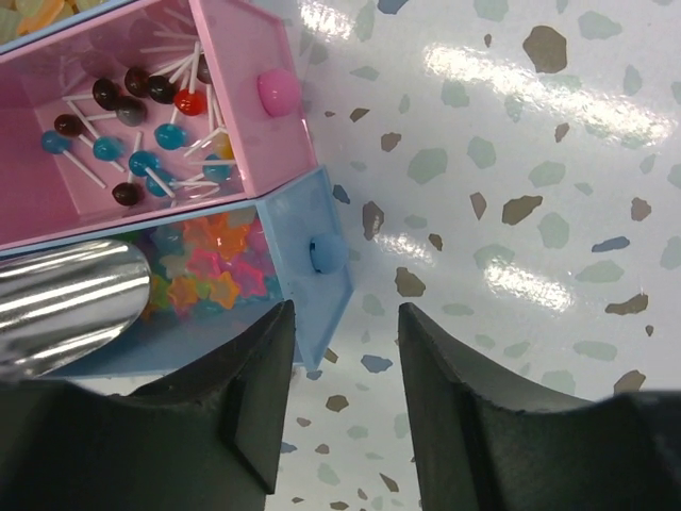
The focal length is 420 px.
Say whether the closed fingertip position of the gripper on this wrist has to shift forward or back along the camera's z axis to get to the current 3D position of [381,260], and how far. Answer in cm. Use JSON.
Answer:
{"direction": "forward", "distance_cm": 8.1}

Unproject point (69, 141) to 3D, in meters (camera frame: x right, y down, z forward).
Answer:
(-0.164, -0.071, 0.242)

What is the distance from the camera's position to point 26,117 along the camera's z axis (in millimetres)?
239

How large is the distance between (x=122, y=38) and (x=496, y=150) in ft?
0.565

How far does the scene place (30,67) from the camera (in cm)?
18.4

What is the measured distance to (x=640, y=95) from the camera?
17.7 centimetres

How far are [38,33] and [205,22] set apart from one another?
0.077 meters

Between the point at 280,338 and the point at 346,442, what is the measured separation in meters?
0.193

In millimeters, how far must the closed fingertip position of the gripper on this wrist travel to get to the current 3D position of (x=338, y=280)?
73

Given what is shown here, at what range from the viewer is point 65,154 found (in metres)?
0.250

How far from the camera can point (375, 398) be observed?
263 mm

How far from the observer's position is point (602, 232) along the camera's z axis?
0.199m

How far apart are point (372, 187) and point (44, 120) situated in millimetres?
200

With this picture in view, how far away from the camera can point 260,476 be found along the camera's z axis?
9.1cm

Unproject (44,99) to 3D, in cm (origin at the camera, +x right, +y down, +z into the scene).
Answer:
(-17.3, -9.2, 23.4)

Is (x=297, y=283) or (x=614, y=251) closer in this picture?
(x=297, y=283)

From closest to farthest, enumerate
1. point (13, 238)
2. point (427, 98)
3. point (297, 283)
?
1. point (297, 283)
2. point (427, 98)
3. point (13, 238)

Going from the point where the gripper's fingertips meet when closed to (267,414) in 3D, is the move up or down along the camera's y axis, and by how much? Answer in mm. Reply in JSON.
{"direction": "down", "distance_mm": 18}

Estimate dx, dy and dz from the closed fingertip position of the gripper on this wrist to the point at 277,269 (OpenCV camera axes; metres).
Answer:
(-0.026, -0.015, 0.012)

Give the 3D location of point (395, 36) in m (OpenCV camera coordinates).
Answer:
(0.021, -0.104, 0.192)

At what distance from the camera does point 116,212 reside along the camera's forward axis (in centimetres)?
24.4

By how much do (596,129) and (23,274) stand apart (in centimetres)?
27.8

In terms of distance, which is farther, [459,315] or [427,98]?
[459,315]

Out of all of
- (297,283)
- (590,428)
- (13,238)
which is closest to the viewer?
(590,428)

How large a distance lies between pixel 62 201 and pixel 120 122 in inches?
2.56

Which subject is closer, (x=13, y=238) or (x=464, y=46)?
(x=464, y=46)

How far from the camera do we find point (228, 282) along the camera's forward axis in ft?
0.801
